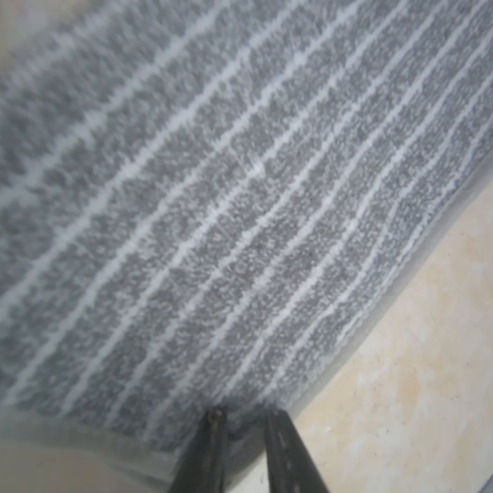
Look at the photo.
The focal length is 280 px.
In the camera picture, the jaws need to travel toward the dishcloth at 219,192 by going up.
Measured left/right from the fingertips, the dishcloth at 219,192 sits 5 mm left.
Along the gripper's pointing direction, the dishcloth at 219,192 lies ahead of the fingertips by 21 mm.
